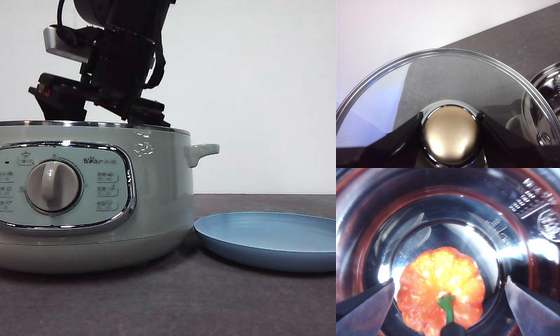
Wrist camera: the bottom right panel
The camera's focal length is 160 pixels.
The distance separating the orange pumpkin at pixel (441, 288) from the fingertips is 2.3 centimetres.
